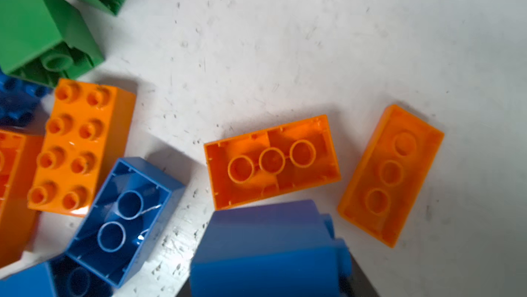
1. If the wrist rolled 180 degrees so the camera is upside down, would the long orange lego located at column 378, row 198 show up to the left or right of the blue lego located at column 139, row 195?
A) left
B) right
A
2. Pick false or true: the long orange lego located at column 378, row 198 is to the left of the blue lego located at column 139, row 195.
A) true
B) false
B
